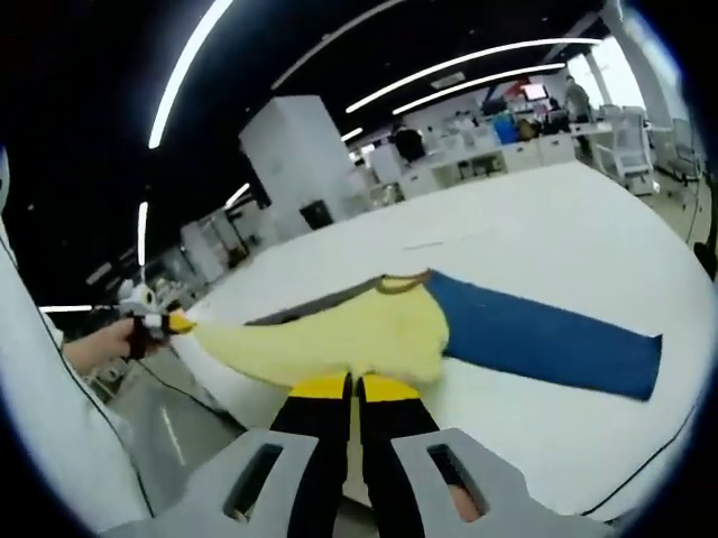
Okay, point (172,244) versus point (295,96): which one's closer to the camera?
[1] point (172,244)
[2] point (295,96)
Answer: [2] point (295,96)
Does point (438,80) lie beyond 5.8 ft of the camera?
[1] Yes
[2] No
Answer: [1] Yes
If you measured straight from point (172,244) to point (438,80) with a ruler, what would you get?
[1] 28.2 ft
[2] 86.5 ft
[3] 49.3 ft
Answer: [1] 28.2 ft
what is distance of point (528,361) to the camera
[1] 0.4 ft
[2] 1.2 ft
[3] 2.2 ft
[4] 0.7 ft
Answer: [4] 0.7 ft
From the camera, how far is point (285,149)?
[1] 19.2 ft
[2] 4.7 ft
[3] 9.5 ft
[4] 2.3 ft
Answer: [3] 9.5 ft
